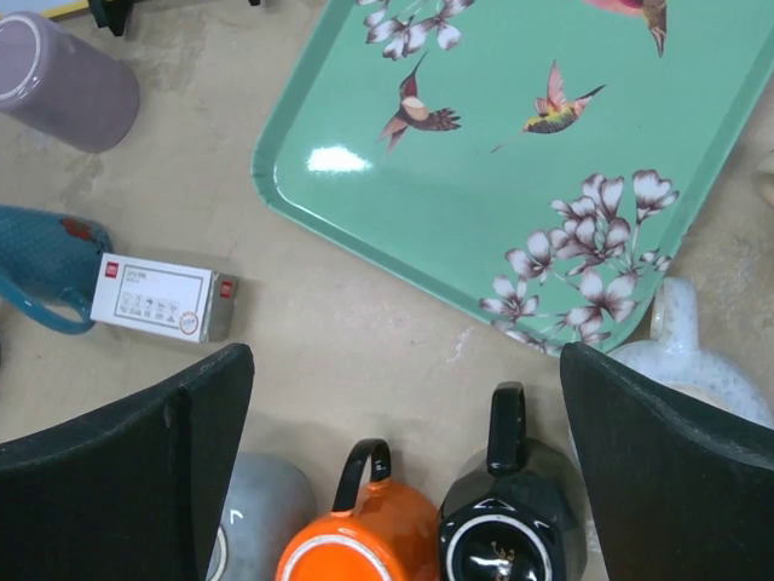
Suppose a robot must pull the white speckled mug located at 666,357, not push it, so it ends up further off-centre in the image. Which side of the white speckled mug located at 666,357 should the gripper hold, right or left?
=> right
Counting pixel columns from the left edge, does the white speckled mug located at 666,357 come before the middle column?
=> no
